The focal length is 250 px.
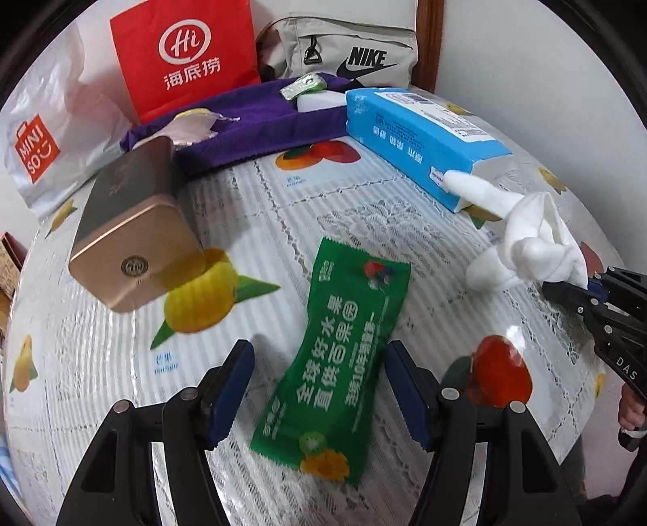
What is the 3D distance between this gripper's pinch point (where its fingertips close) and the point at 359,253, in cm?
6.3

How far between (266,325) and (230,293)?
0.032 m

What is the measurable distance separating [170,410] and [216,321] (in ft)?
0.244

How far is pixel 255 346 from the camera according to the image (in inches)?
4.93

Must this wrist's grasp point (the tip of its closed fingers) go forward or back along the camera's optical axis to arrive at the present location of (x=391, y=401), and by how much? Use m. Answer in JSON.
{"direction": "back", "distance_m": 0.022}

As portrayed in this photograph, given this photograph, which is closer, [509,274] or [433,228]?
[509,274]

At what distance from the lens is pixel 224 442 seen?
0.319 ft

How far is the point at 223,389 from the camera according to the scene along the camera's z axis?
0.256ft

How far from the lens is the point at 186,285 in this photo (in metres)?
0.146

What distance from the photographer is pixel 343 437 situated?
10.0 centimetres

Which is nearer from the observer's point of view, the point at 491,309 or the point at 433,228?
the point at 491,309

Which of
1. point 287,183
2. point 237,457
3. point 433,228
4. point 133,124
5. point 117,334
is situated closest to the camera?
point 237,457

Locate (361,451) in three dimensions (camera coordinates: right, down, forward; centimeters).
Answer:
(2.0, 8.0, 9.6)

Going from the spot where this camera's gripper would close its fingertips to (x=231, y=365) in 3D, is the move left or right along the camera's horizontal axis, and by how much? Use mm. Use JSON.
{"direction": "left", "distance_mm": 35}

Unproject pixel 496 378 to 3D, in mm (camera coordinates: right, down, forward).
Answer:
(102, 56, 109)

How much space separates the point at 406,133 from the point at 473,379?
0.621 feet

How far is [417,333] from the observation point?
0.127 meters

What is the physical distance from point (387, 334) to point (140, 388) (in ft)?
0.477

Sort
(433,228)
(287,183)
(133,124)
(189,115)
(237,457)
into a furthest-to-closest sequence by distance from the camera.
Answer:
1. (133,124)
2. (189,115)
3. (287,183)
4. (433,228)
5. (237,457)

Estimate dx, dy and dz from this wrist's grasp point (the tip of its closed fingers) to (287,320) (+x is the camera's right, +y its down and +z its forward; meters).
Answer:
(-0.017, -0.014, 0.003)

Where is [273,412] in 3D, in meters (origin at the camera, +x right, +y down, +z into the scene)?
(-0.022, 0.063, 0.107)

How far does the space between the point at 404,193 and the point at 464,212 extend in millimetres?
56

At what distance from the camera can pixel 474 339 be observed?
0.123 metres

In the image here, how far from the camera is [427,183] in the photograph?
18.7cm

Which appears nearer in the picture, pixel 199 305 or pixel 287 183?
pixel 199 305

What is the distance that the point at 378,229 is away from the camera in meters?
0.168

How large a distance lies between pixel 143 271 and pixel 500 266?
0.207 meters
